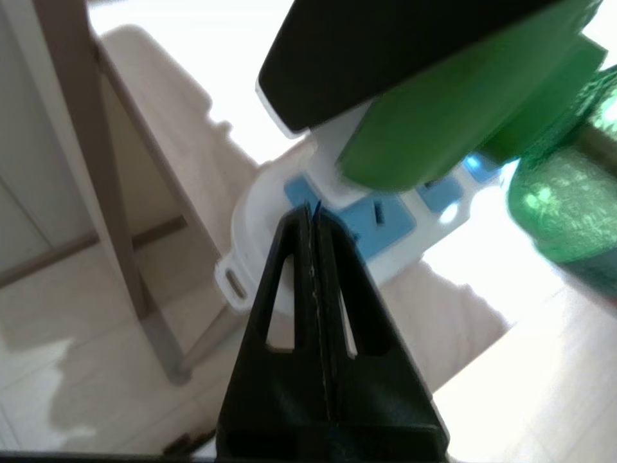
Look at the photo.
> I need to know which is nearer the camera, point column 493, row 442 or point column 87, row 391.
point column 87, row 391
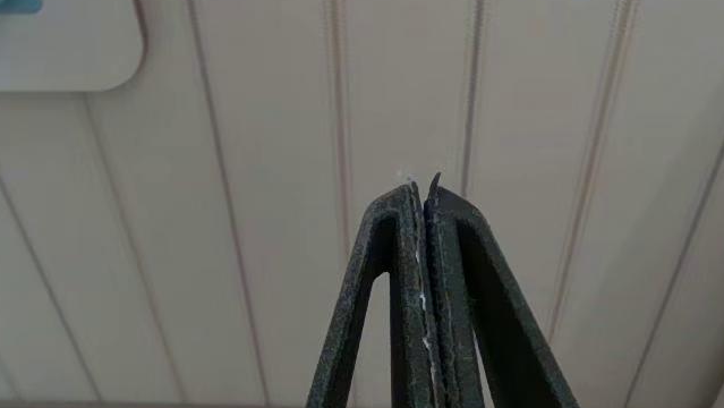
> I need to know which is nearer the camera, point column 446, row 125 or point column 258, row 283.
point column 446, row 125
